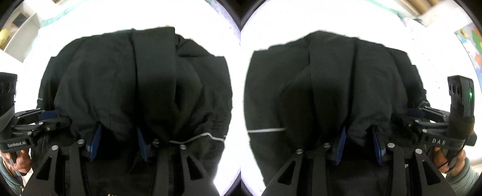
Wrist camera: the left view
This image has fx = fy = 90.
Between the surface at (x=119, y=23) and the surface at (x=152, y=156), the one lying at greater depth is the surface at (x=119, y=23).
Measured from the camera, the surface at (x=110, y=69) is 11.3 cm away.
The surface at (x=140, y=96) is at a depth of 10.5 cm.
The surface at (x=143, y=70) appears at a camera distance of 9.9 cm.
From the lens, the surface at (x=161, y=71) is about 9.1 cm away.
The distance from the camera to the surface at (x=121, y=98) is 10.4 cm.
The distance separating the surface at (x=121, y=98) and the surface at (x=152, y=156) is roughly 6.8 cm.
